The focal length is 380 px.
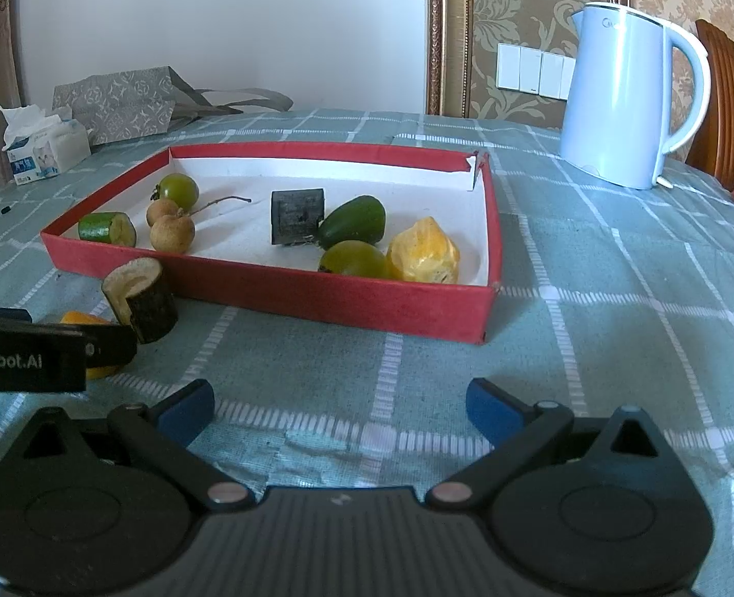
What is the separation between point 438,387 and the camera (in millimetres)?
165

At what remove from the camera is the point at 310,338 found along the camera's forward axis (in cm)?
18.7

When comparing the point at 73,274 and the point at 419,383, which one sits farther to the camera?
the point at 73,274

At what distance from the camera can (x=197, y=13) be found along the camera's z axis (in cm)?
63.6

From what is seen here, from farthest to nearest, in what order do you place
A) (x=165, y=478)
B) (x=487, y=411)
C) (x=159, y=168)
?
(x=159, y=168) > (x=487, y=411) > (x=165, y=478)

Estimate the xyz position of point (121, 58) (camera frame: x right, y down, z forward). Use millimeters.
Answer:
(-629, -628, 698)

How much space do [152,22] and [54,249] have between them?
82.1cm

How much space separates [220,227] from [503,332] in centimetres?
20.9

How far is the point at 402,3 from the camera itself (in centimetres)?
61.1

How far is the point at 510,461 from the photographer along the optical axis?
0.067 meters

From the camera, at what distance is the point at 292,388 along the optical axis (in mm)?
163

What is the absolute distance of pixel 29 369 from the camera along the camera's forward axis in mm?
94

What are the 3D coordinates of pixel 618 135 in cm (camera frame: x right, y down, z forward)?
(31.6, -19.7, 36.6)

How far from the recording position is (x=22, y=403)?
13.4 cm

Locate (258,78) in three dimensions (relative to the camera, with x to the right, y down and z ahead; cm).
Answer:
(-23.6, -49.5, 73.6)

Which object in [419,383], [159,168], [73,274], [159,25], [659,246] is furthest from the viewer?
[159,25]

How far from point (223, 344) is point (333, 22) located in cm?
76.2

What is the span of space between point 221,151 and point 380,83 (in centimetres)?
51.9

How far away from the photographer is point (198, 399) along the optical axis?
0.110m

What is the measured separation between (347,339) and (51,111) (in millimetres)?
664

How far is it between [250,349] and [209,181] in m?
0.239

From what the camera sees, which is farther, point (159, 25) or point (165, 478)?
point (159, 25)

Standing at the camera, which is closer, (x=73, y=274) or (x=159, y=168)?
(x=73, y=274)
